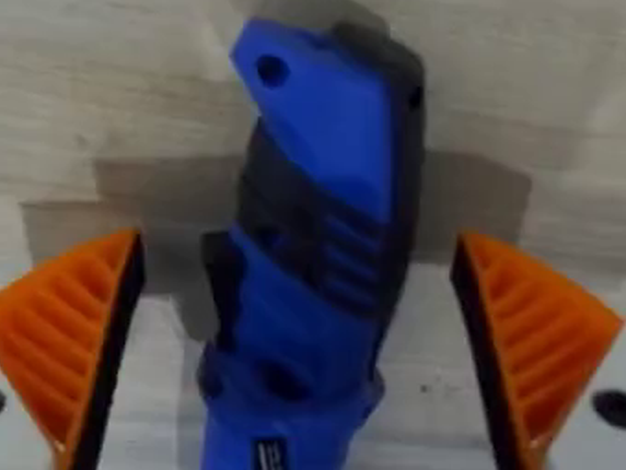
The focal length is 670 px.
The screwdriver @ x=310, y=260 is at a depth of 0.173 meters.
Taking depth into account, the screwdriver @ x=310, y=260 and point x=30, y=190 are 0.089 meters apart.
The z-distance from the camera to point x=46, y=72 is 0.179 meters.
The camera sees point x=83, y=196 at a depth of 0.199 meters.
